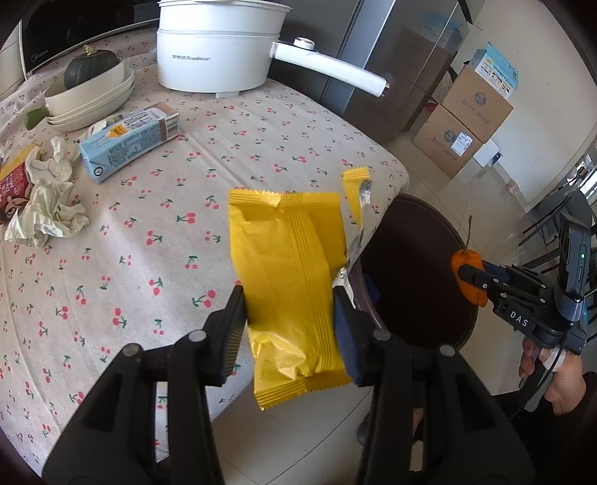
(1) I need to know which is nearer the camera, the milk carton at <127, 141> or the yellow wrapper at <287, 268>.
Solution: The yellow wrapper
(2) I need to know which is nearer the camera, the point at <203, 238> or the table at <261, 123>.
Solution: The point at <203, 238>
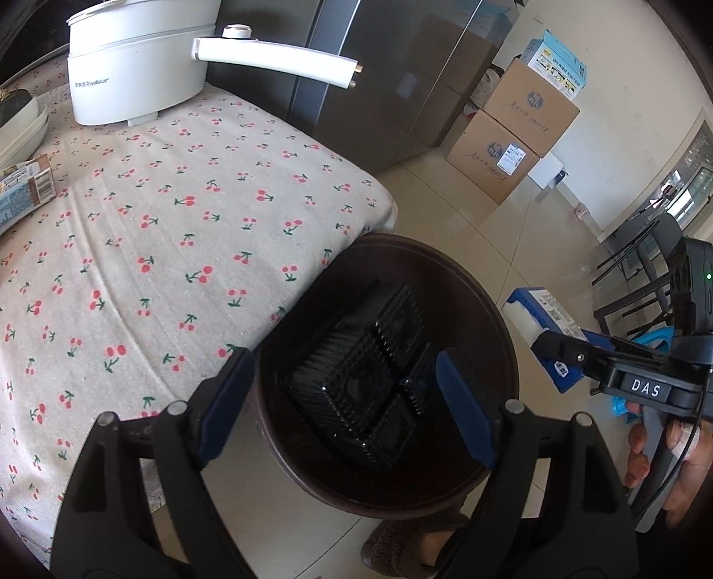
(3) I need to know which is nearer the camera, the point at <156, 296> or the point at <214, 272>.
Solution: The point at <156, 296>
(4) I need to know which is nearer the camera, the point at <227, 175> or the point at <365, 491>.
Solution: The point at <365, 491>
